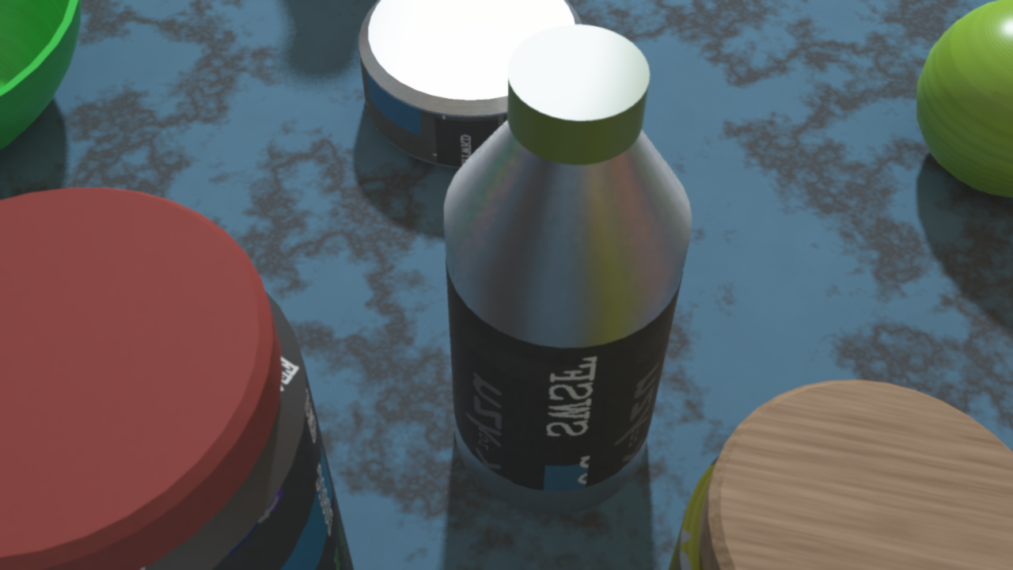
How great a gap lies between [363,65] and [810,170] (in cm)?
17.2

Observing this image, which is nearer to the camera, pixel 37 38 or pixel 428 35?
pixel 428 35

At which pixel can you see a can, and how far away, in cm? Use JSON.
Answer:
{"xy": [445, 69], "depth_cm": 40.1}

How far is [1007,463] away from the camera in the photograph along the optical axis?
0.692 ft

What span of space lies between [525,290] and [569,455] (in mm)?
71

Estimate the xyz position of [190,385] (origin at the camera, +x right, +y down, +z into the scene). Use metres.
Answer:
(-0.051, 0.016, 0.181)

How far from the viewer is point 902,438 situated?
8.43 inches

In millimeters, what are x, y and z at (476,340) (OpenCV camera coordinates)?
(-8, 14, 278)

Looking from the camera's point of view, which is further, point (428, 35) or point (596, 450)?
point (428, 35)

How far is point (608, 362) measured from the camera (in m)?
0.272

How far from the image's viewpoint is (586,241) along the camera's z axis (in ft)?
0.807

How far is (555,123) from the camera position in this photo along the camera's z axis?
0.748 feet

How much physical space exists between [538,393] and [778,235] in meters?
0.156

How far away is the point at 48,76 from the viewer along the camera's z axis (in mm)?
388

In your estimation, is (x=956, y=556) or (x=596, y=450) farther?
(x=596, y=450)

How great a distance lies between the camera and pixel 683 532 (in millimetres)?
223

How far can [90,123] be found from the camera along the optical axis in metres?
0.433

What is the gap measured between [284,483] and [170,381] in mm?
27
